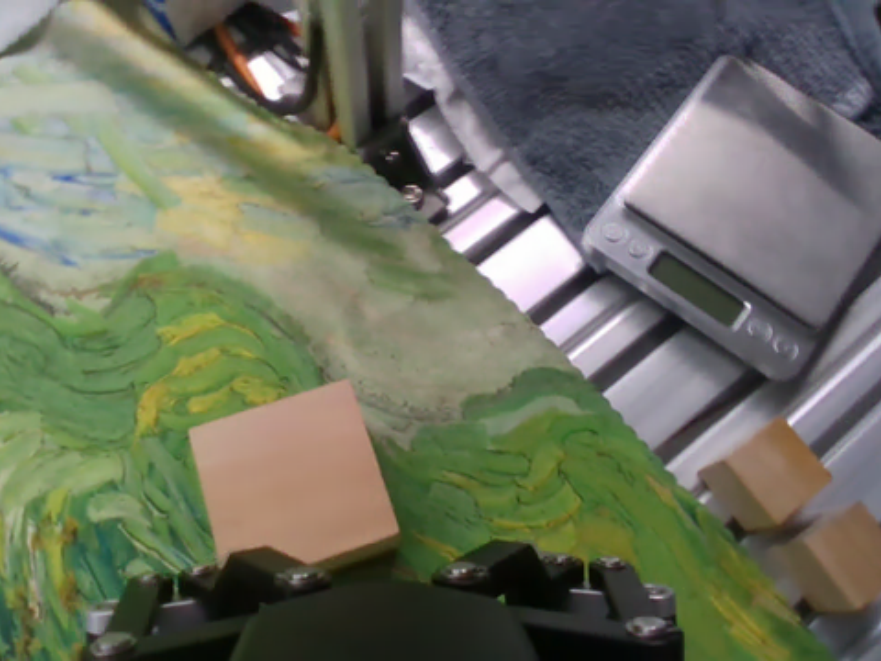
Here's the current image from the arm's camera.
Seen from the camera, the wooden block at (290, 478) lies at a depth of 28.5 centimeters.
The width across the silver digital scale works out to 10.3 centimeters.
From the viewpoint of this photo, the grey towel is 39.3 centimeters away.
